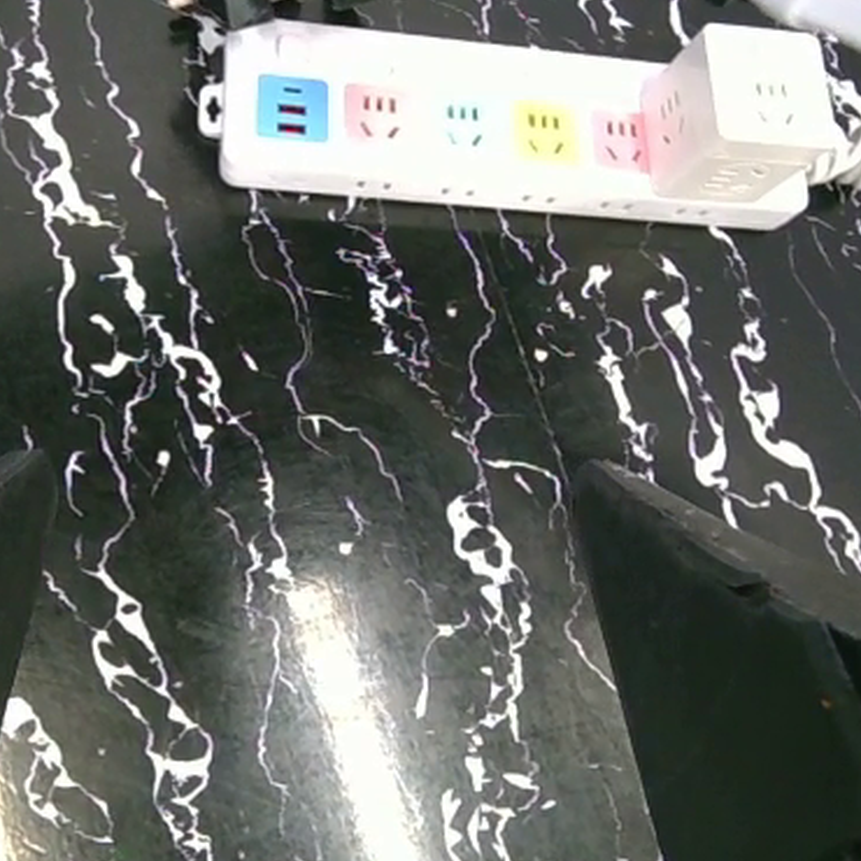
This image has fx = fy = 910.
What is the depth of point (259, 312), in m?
0.428
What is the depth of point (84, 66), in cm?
44.5
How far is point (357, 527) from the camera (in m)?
0.410
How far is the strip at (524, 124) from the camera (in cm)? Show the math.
True size ≈ 8.2 cm
Opposite edges: (519, 210), (530, 50)
Apparent size = √((530 − 519)² + (210 − 50)²) = 160 px
Depth = focal length × true size ÷ apparent size = 910 × 8.2 ÷ 160 = 46.6 cm
